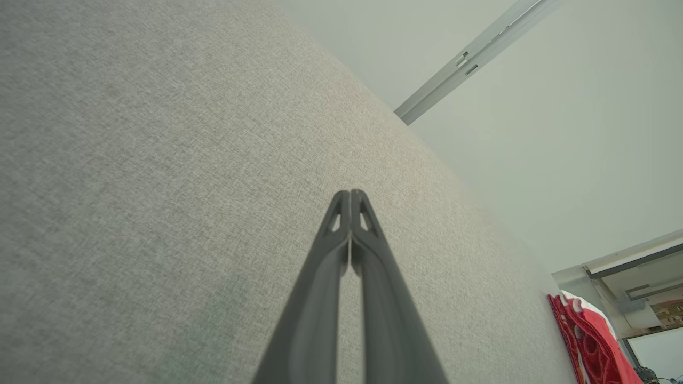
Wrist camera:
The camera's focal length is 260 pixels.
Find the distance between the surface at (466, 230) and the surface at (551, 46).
583 millimeters.
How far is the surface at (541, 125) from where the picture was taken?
733 millimeters.
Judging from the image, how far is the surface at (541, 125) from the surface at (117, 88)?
931 millimeters.
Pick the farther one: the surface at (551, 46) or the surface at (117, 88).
The surface at (551, 46).
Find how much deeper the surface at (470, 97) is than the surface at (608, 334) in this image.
354 millimeters.
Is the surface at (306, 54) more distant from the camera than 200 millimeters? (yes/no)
Yes.
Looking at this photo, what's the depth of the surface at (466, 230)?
357 millimeters.
